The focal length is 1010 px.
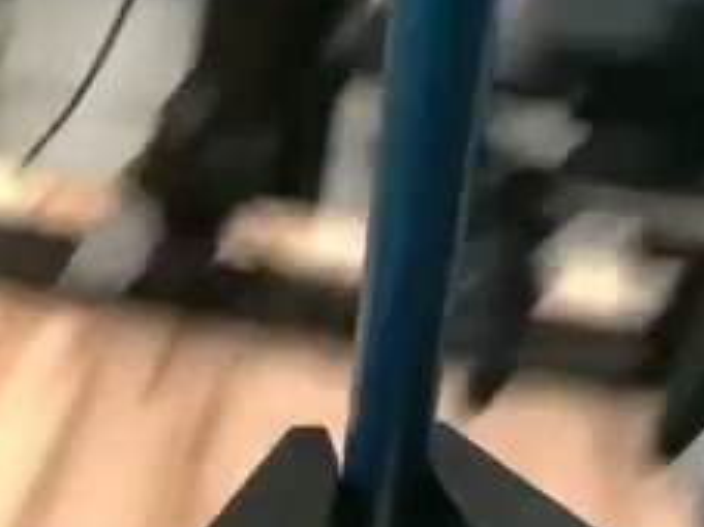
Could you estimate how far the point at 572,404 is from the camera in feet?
2.404

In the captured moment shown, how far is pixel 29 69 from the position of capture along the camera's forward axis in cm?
308.6

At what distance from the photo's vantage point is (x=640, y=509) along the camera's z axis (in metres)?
0.651

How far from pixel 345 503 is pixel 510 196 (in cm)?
25.0

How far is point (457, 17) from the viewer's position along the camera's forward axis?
7.5 centimetres

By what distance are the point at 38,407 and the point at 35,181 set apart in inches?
11.50

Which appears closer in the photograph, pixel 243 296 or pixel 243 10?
pixel 243 10

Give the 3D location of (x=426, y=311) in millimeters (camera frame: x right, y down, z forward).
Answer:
(6, 4, 86)

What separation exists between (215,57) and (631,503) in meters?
0.389

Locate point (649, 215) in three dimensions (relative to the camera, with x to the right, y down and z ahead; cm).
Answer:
(9.2, -1.5, 32.2)

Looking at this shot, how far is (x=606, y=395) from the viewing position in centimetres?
75.0

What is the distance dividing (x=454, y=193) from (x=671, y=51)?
23.2 cm

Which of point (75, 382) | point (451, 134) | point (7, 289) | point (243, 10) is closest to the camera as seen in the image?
point (451, 134)

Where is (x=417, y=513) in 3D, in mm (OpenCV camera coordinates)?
(6, 23, 92)

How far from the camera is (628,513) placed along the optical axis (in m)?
0.647

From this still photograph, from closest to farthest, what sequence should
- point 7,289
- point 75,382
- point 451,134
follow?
point 451,134 → point 75,382 → point 7,289

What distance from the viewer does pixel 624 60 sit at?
29.6 centimetres

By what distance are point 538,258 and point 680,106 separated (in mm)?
69

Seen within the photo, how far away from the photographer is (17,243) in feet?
2.557

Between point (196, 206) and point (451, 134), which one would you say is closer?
point (451, 134)

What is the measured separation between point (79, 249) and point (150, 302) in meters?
0.079

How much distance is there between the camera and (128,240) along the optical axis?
79.3 centimetres

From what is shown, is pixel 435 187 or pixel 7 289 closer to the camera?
pixel 435 187
